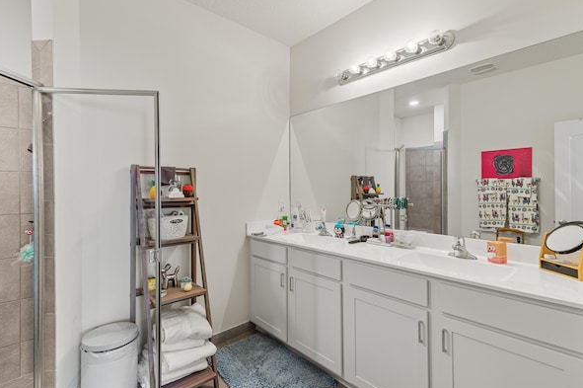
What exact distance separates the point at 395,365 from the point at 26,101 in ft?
7.75

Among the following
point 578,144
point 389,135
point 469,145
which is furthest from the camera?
point 389,135

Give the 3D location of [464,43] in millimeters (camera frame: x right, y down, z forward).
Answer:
(1043, -908, 1704)

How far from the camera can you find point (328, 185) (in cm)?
256

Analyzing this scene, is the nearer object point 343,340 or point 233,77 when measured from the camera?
point 343,340

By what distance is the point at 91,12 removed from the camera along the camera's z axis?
1.69 m

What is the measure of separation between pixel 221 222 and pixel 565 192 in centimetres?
216

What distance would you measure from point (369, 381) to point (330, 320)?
0.38 m

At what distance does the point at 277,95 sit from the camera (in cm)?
274

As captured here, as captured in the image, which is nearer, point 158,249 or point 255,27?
point 158,249

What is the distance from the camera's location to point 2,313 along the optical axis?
53.7 inches

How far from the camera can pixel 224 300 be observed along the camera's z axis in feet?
7.66

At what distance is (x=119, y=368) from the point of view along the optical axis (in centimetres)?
149

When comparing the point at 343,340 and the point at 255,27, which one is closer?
the point at 343,340

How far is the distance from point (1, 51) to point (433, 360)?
9.95 feet

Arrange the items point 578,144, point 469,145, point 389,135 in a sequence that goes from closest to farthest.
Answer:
point 578,144, point 469,145, point 389,135

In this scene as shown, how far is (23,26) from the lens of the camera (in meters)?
1.77

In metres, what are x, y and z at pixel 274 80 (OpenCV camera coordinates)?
(-0.17, -1.11, 2.71)

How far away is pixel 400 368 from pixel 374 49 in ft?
7.02

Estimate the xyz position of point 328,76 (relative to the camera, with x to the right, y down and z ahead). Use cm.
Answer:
(33, -106, 250)

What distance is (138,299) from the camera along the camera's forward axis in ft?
5.44

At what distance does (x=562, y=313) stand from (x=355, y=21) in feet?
7.48

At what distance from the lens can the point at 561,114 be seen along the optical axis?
1429mm
